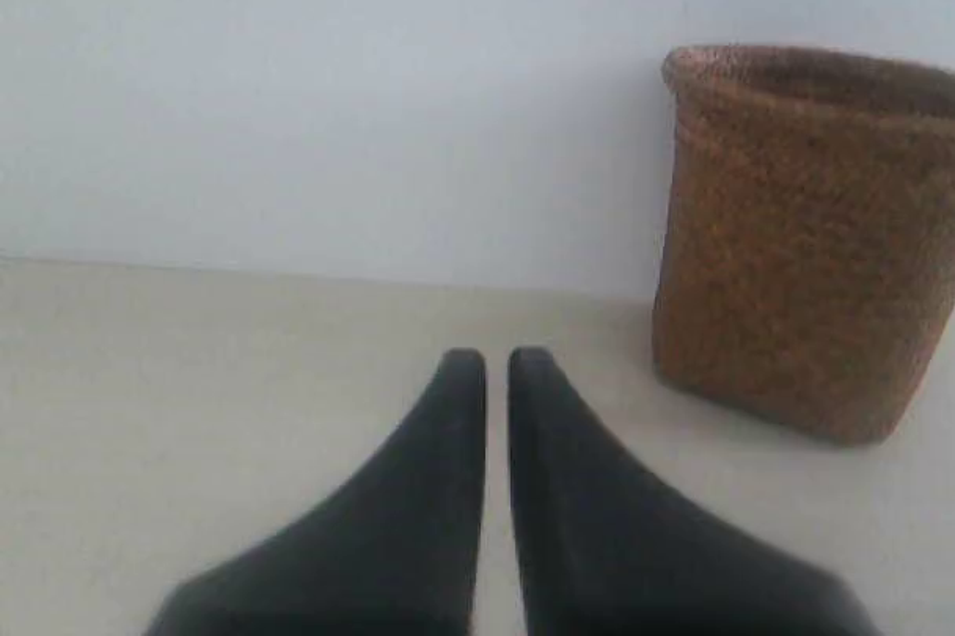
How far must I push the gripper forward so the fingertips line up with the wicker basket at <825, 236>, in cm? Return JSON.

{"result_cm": 34.3}

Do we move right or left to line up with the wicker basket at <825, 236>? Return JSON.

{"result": "right"}

